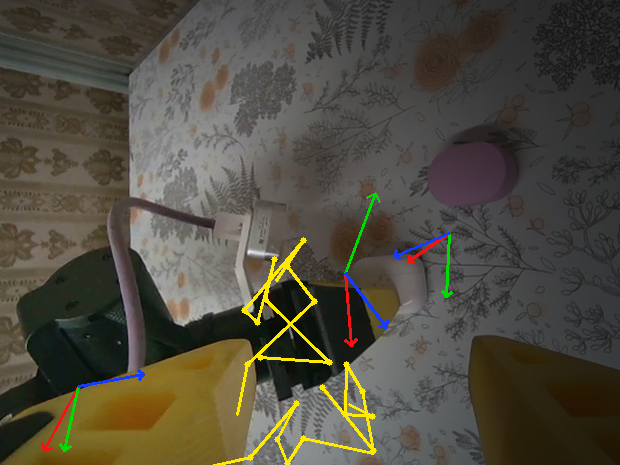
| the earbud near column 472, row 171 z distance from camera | 30.0 cm |
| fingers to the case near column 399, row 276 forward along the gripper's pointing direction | 21.0 cm |
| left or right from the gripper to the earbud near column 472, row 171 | Right |
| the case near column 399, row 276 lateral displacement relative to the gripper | Right by 3.2 cm |
